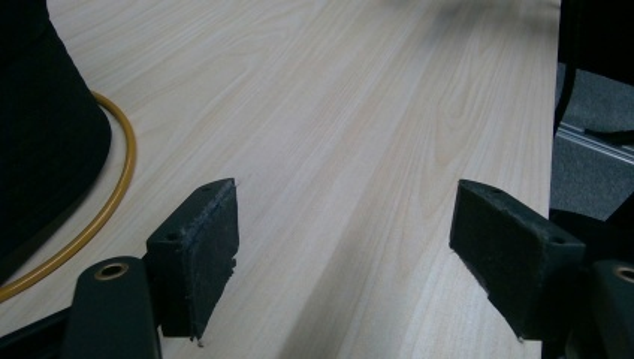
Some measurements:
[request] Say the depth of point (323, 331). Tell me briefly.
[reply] Measured from the camera, point (323, 331) is 0.148 m away.
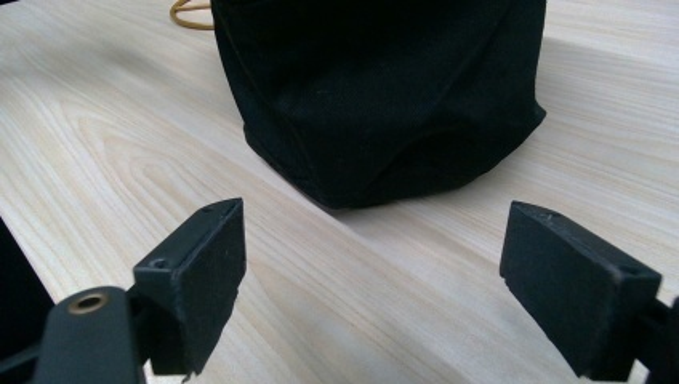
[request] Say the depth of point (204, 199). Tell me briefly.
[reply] Measured from the camera, point (204, 199) is 0.189 m away.
